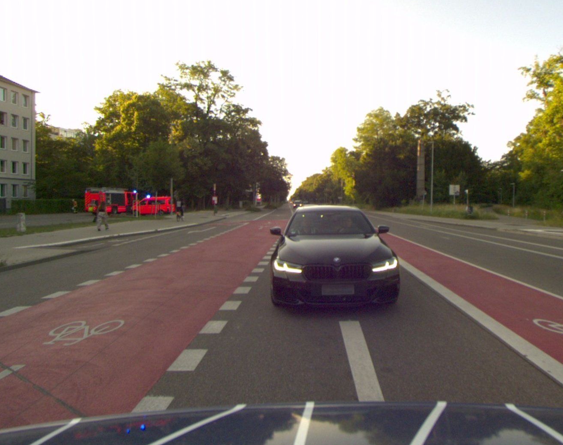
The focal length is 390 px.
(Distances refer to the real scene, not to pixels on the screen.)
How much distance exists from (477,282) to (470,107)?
73098 mm

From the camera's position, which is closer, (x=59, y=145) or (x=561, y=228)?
(x=561, y=228)

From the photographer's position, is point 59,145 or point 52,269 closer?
point 52,269

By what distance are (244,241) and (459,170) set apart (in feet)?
175

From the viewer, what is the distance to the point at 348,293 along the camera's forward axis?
5.04 metres

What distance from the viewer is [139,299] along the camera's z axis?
23.5 ft

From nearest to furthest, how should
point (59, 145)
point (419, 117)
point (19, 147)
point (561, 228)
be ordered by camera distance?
point (561, 228), point (19, 147), point (419, 117), point (59, 145)

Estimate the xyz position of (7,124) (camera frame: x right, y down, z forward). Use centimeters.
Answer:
(-3673, -1329, 5518)

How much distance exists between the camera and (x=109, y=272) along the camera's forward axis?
33.4ft

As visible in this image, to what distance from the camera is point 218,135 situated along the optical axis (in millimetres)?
53017

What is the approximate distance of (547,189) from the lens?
44.3 metres

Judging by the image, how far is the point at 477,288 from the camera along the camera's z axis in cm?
721

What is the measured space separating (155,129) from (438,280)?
202 ft

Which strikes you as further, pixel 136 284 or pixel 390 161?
pixel 390 161

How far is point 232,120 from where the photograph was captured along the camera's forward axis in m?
58.0

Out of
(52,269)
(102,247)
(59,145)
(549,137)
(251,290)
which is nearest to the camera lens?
(251,290)

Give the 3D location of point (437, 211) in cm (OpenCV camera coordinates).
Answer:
(1743, -124, 4178)

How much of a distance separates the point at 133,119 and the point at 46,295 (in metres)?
58.2

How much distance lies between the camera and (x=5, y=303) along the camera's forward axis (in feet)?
24.2

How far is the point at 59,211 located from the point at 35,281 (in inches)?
1894

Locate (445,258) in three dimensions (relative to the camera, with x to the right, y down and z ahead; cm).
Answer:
(484, 104, 1108)

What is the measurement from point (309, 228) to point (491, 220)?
99.5 feet

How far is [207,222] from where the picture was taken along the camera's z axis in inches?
1175
